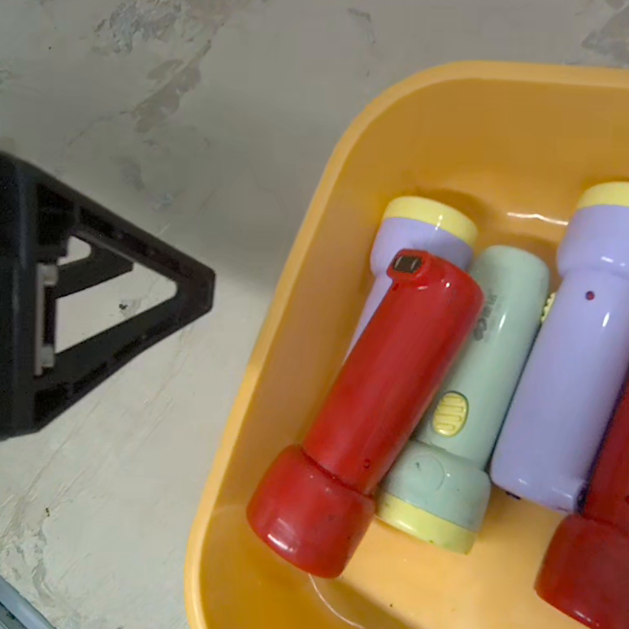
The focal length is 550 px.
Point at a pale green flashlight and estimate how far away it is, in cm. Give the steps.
Position in the image: (436, 486)
Opposite edges: (417, 538), (531, 254)
Size in pixels = sqrt((531 - 417)^2 + (538 - 254)^2) = 306 px
Physical size: about 12.0 cm
Depth = focal length * physical size / size in pixels = 550 * 12.0 / 306 = 21.6 cm
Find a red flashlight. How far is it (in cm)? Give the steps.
Position in the image: (312, 506)
Opposite edges: (284, 558), (445, 261)
Size in pixels = sqrt((445 - 284)^2 + (558 - 261)^2) = 338 px
Physical size: about 12.7 cm
Depth = focal length * physical size / size in pixels = 550 * 12.7 / 338 = 20.7 cm
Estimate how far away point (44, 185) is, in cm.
14.6
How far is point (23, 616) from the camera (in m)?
0.339
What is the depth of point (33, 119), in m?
0.431
